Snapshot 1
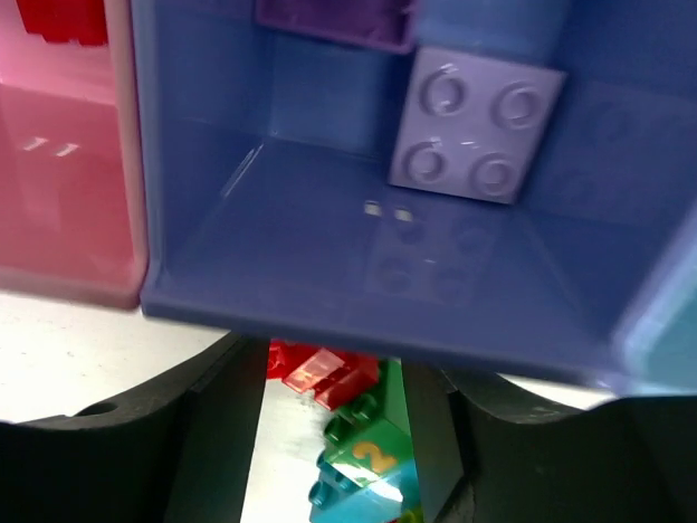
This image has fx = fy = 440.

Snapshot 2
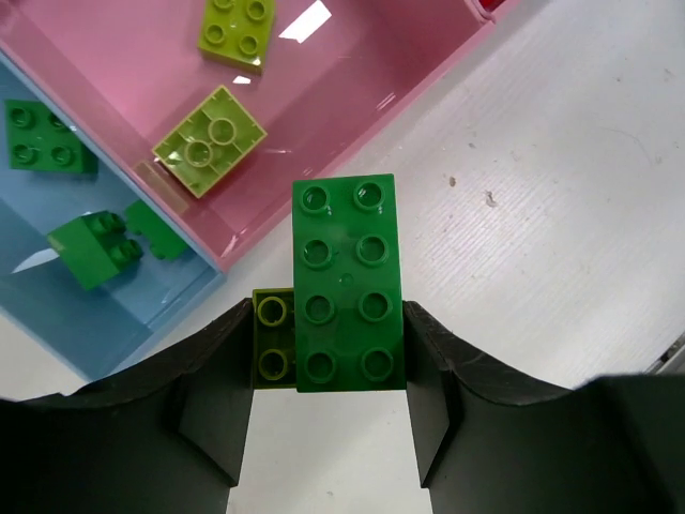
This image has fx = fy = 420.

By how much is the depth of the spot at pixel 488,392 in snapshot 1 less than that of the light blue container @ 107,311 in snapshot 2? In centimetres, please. 12.9 cm
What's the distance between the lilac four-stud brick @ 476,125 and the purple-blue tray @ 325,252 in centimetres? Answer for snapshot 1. 4.7 cm
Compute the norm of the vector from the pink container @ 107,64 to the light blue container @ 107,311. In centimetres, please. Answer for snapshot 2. 12.3 cm
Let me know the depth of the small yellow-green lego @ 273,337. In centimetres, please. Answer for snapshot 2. 13.2 cm
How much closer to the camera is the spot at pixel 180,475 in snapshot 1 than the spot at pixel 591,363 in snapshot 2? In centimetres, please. 22.4 cm
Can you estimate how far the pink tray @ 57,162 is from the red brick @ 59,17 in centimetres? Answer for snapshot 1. 3.2 cm
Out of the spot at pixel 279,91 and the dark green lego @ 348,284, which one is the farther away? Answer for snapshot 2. The spot at pixel 279,91
